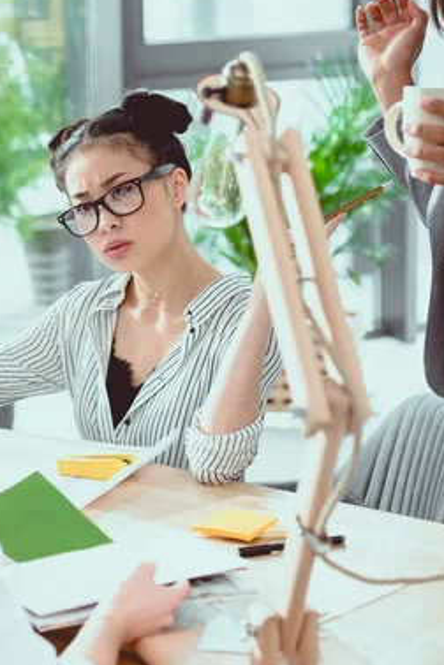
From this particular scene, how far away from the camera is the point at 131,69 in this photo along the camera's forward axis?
16.8 ft

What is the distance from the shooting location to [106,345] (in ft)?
8.08

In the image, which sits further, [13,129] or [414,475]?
[13,129]

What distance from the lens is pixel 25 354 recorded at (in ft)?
8.36

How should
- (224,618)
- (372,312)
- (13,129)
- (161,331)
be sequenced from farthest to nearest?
(372,312) > (13,129) > (161,331) > (224,618)

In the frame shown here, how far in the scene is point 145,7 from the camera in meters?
5.17

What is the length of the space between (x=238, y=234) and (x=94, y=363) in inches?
98.3

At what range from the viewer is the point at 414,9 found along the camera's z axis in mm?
2237

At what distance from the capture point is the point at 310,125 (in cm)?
561

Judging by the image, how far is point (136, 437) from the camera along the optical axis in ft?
7.75

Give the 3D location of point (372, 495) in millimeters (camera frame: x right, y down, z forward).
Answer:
(240, 260, 2471)

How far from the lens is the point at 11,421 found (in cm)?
343

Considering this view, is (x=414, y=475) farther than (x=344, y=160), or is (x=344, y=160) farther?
(x=344, y=160)

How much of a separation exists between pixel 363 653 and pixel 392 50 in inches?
40.1

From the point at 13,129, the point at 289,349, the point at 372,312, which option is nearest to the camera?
the point at 289,349

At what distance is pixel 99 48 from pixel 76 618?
3.72 m

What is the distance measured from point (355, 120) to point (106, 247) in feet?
9.68

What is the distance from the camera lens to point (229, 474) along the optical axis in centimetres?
206

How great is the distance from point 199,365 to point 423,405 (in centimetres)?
40

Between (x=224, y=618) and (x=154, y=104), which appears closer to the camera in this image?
(x=224, y=618)

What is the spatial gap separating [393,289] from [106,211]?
3.64 metres

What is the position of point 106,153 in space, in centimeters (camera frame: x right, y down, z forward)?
(-18, -28, 236)

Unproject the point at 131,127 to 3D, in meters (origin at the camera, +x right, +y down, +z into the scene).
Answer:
(-0.14, -0.32, 2.41)
